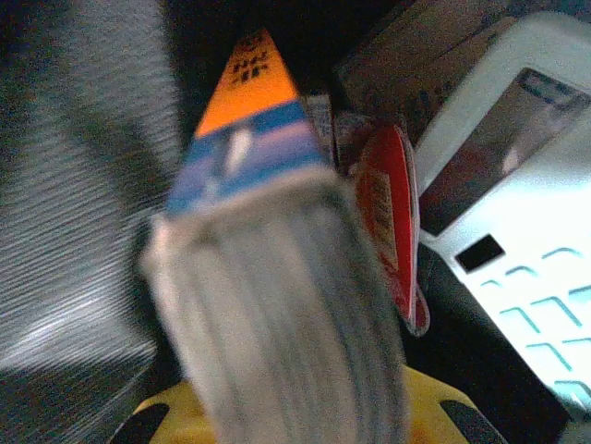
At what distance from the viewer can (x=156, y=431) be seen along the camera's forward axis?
0.182ft

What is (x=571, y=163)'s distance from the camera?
98 mm

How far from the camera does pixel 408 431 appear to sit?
5.9cm

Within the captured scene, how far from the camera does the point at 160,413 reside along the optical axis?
0.060 m

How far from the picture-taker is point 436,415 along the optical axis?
0.058 m

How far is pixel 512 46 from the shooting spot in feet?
0.289

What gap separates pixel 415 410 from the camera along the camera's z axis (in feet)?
0.201

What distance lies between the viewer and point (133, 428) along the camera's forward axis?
0.056 m
